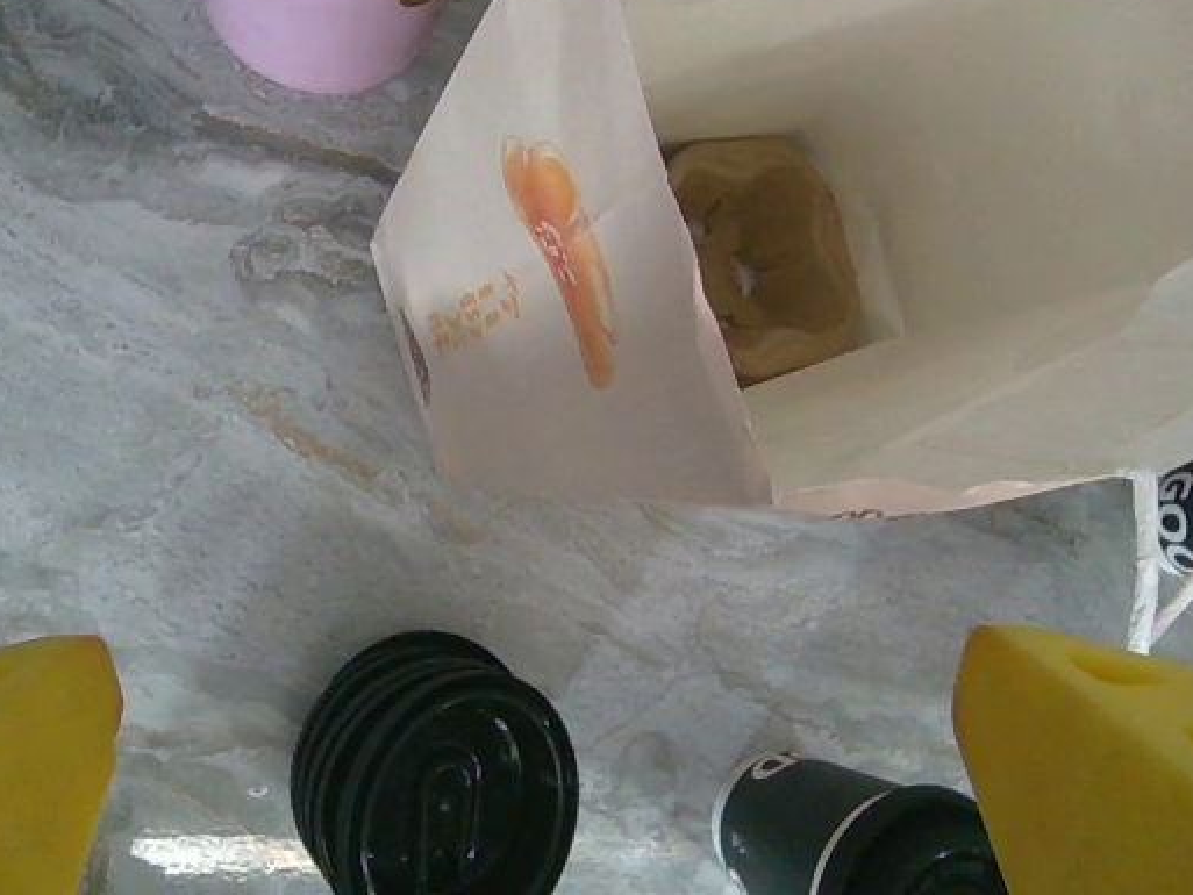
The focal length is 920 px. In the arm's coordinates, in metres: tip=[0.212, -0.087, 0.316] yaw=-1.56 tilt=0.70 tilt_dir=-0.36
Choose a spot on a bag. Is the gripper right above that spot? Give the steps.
Bag: pixel (880, 129)
Going straight down, the gripper lands at: (316, 559)
Gap right in the picture ≈ 0.205 m
Gap up in the picture ≈ 0.170 m
Picture right, in the arm's axes = (cos(yaw), sin(yaw)) = (cos(-1.56), sin(-1.56)) = (0.011, -1.000)
Picture up, in the arm's axes = (-sin(yaw), cos(yaw)) = (1.000, 0.011)
Move = gap right * picture right + gap up * picture up = 0.205 * (0.011, -1.000) + 0.170 * (1.000, 0.011) = (0.172, -0.203) m
New position = tip + move = (0.212, -0.087) + (0.172, -0.203) = (0.384, -0.290) m
Length of the move = sqrt(0.172^2 + (-0.203)^2) = 0.266 m
Lined up (within 0.02 m)? 0.266 >= 0.02, so no
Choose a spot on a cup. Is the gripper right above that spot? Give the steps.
Cup: pixel (856, 835)
Going straight down, the gripper lands at: (316, 559)
Gap right in the picture ≈ 0.179 m
Gap up in the picture ≈ -0.091 m
Picture right, in the arm's axes = (cos(yaw), sin(yaw)) = (cos(-1.56), sin(-1.56)) = (0.011, -1.000)
Picture up, in the arm's axes = (-sin(yaw), cos(yaw)) = (1.000, 0.011)
Move = gap right * picture right + gap up * picture up = 0.179 * (0.011, -1.000) + (-0.091) * (1.000, 0.011) = (-0.089, -0.180) m
New position = tip + move = (0.212, -0.087) + (-0.089, -0.180) = (0.123, -0.267) m
Length of the move = sqrt((-0.089)^2 + (-0.180)^2) = 0.201 m
Lined up (within 0.02 m)? 0.201 >= 0.02, so no
